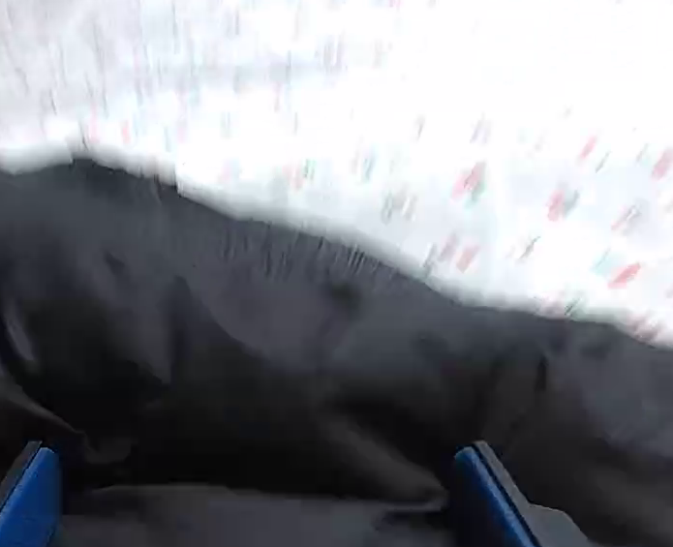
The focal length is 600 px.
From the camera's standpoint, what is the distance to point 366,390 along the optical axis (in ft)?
0.41

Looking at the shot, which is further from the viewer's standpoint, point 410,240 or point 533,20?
point 533,20

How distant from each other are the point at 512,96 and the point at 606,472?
0.21 m

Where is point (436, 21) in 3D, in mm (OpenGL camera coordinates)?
(62, 148, -329)

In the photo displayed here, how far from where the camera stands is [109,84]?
12.07 inches

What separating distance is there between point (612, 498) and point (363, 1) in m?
0.32

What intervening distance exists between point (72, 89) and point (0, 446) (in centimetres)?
25.1

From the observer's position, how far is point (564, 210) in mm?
232

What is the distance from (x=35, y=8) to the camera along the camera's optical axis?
37.1 cm

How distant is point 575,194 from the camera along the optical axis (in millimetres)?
238

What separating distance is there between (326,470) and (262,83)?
0.747 feet

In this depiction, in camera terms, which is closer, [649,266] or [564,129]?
[649,266]

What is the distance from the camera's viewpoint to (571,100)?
278mm

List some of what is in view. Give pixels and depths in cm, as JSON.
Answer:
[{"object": "black padded jacket", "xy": [256, 439], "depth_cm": 12.3}]

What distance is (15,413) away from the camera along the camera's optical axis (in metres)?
0.12

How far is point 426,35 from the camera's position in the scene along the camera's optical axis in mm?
319

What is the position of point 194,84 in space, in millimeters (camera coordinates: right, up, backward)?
(-74, 102, -301)

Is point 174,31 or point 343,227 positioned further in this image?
point 174,31
